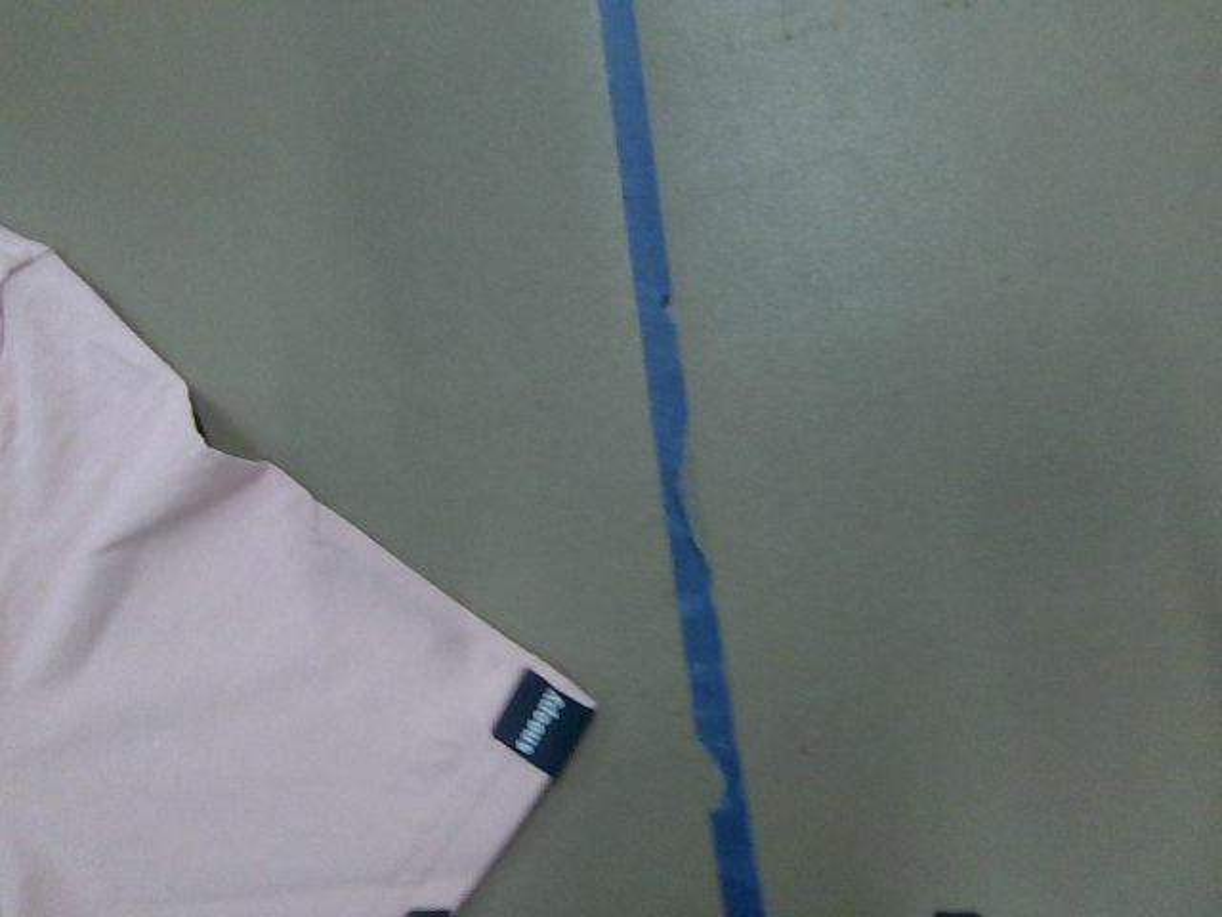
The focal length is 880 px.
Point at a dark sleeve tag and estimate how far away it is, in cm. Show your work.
Position in the image: (541, 725)
Endpoints: (509, 702), (575, 744)
Size in pixels = sqrt((575 - 509)^2 + (744 - 702)^2) = 78 px
Actual size: about 2.0 cm
Distance from the camera = focal length * actual size / size in pixels = 880 * 2.0 / 78 = 22.6 cm
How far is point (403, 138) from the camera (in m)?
0.258
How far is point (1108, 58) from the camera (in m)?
0.230
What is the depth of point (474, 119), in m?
0.256
